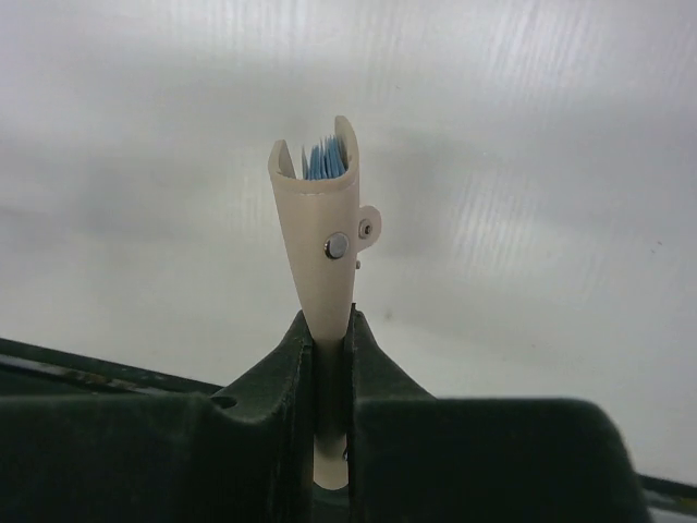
estimated depth of point column 649, row 55	20.1 centimetres.
point column 523, row 37 depth	20.4 centimetres.
point column 181, row 341 depth (from camera)	30.2 centimetres.
estimated 3D distance, point column 523, row 37 to point column 649, row 55	6.0 centimetres.
point column 365, row 52 depth estimate	21.4 centimetres.
true distance point column 681, row 257 to point column 365, row 52	20.7 centimetres.
